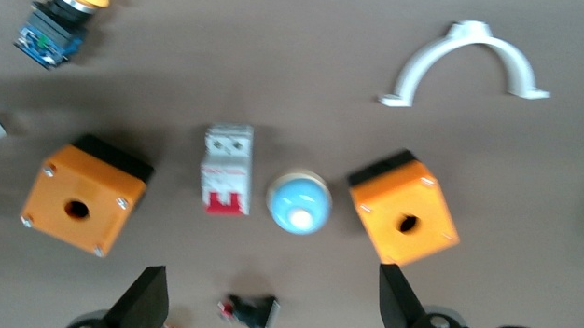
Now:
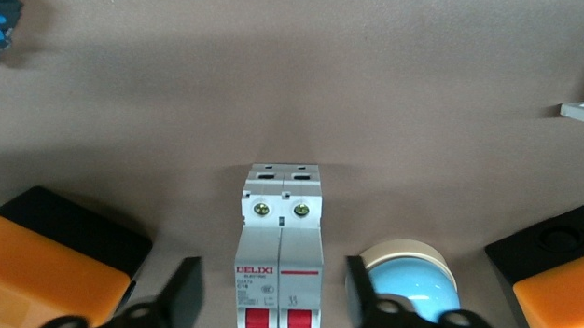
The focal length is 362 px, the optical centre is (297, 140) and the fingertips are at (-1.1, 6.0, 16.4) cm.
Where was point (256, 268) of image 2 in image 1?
[213, 169]
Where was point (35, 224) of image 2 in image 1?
[93, 152]
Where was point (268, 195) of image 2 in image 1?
[220, 137]
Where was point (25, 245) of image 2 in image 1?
[91, 161]
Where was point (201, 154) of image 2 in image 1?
[184, 116]
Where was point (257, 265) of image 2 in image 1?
[214, 168]
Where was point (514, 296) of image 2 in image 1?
[349, 193]
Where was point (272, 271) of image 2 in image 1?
[222, 172]
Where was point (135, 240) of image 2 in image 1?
[146, 166]
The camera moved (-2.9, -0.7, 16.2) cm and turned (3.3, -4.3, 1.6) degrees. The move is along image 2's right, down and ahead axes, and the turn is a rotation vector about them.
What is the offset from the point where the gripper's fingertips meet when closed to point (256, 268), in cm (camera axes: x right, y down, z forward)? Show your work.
Match in image 1: (213, 169)
Lens distortion: small
Without the rotation = (213, 169) rotated by (-3.3, 4.3, -1.6) degrees = (242, 191)
Disparity in y = 191 - 268 = -77 px
Pixels from centre = 191 - 140 = 51 px
Depth = (focal length · move down - pixels from centre · move ahead) / disparity = (362 · (-0.7) - 51 · 16.2) / (-77) = (-253.4 - 826.2) / (-77) = -1079.6 / (-77) = 14.0 cm
Right of the camera = (x - centre x) · depth / focal length = (256 - 297) · 14.0 / 362 = -1.6 cm
Down from the camera = (y - centre y) · depth / focal length = (268 - 140) · 14.0 / 362 = 5.0 cm
From the fingertips = (right, down, depth) - fingertips = (-1.6, 5.0, 14.0) - (-1.1, 6.0, 16.4) = (-0.5, -1.0, -2.4) cm
Between the fingers? maybe
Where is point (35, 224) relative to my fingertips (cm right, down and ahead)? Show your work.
Match in image 1: (93, 152)
Lens distortion: small
Without the rotation = (93, 152) rotated by (-3.3, 4.3, -1.6) degrees = (127, 177)
Disparity in x = 127 - 35 = 92 px
Pixels from centre = 127 - 297 = -170 px
Depth = (focal length · move right - pixels from centre · move ahead) / disparity = (362 · (-2.9) - (-170) · 16.2) / 92 = (-1049.8 - (-2754)) / 92 = 1704.2 / 92 = 18.5 cm
Right of the camera = (x - centre x) · depth / focal length = (35 - 297) · 18.5 / 362 = -13.4 cm
Down from the camera = (y - centre y) · depth / focal length = (224 - 140) · 18.5 / 362 = 4.3 cm
From the fingertips = (right, down, depth) - fingertips = (-13.4, 4.3, 18.5) - (-1.1, 6.0, 16.4) = (-12.3, -1.7, 2.1) cm
Between the fingers? no
